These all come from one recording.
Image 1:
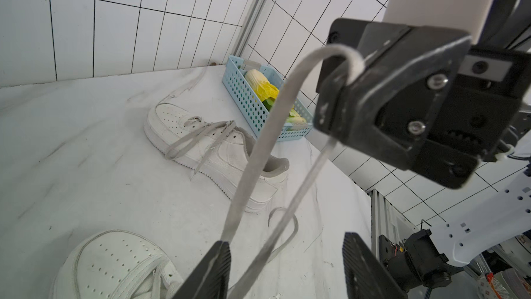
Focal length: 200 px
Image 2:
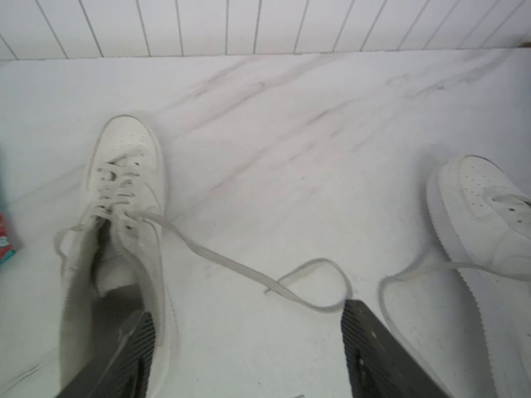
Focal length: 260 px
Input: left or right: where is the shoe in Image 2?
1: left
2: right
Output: 2: right
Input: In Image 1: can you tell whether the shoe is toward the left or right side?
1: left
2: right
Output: 1: left
